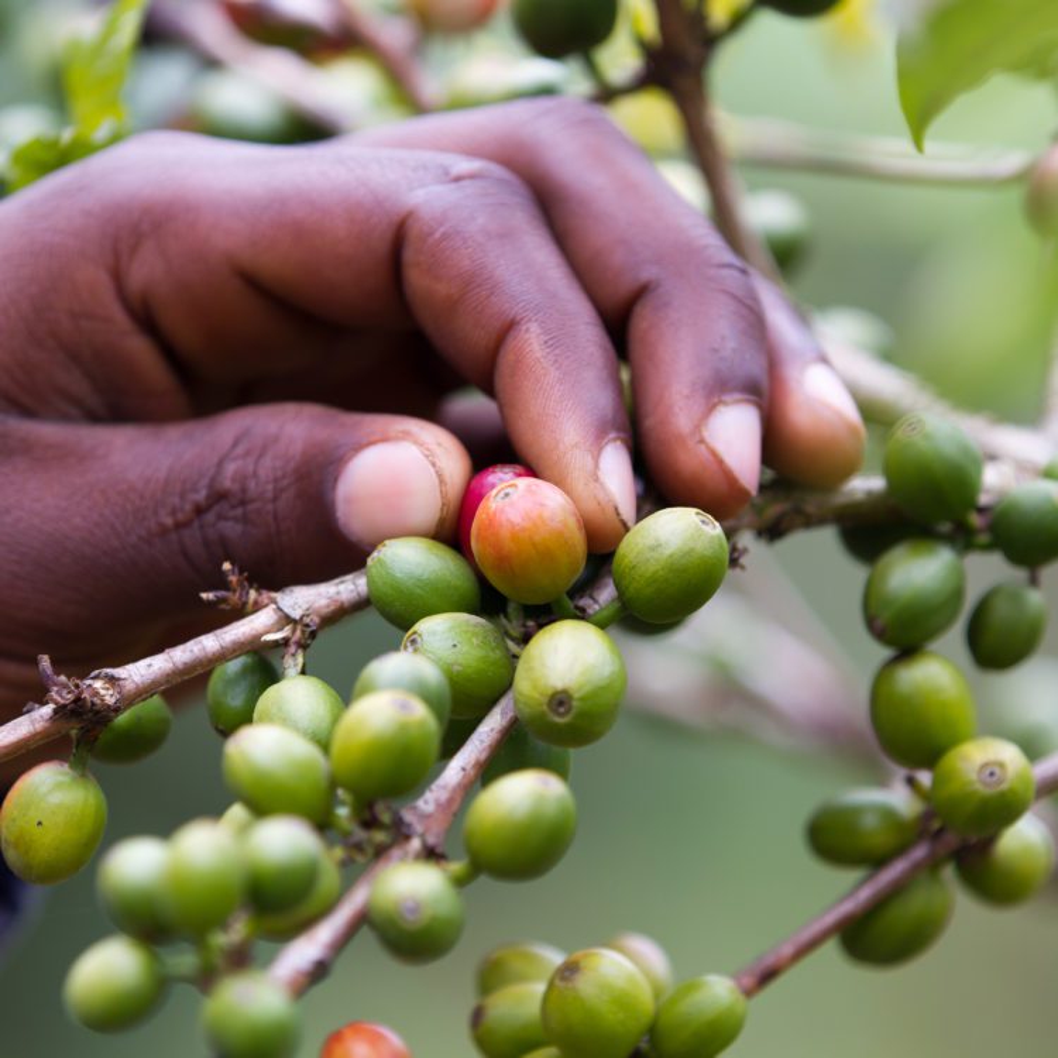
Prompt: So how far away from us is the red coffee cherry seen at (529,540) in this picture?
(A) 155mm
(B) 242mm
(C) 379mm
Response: (B) 242mm

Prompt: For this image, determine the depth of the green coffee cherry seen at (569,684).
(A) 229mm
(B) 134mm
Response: (A) 229mm

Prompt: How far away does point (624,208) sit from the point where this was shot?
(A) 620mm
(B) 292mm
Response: (B) 292mm

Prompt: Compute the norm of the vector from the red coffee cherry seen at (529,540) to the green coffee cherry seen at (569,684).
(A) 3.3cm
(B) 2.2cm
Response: (B) 2.2cm

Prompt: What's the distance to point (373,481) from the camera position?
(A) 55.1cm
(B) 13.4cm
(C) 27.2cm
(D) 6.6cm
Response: (C) 27.2cm

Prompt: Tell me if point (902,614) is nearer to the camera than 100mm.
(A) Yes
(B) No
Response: (B) No

